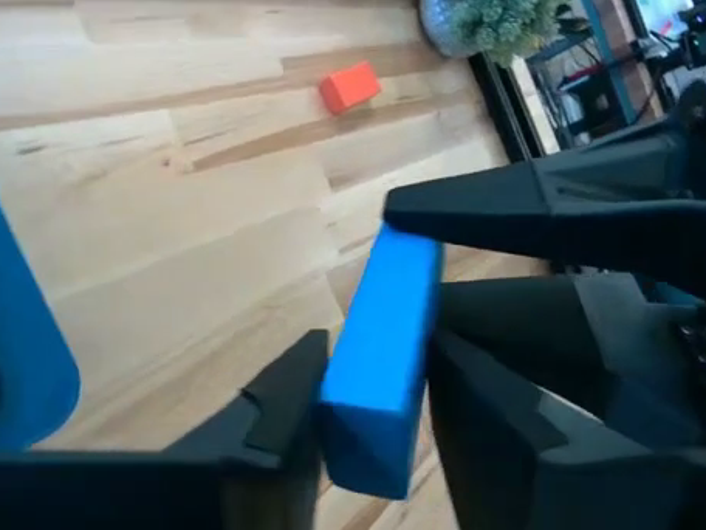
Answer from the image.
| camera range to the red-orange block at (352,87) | 430 millimeters |
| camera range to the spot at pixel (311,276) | 366 millimeters |
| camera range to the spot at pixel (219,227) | 320 millimeters |
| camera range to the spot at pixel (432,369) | 98 millimeters |
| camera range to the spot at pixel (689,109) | 130 millimeters |
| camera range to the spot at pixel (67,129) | 268 millimeters |
